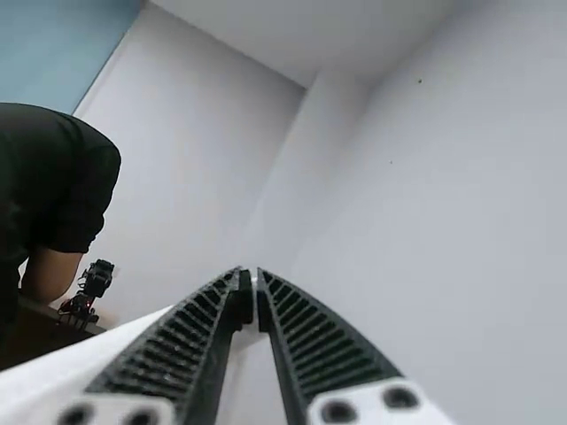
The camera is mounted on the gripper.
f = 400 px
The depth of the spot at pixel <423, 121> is 1.04 meters.
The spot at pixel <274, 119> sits 1.78 meters from the camera.
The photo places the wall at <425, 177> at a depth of 0.88 meters.
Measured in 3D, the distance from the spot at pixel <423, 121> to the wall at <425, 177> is 0.23 meters.
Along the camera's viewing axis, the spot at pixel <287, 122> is 1.79 meters out.
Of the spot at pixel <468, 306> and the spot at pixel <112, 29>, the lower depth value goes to the spot at pixel <468, 306>.
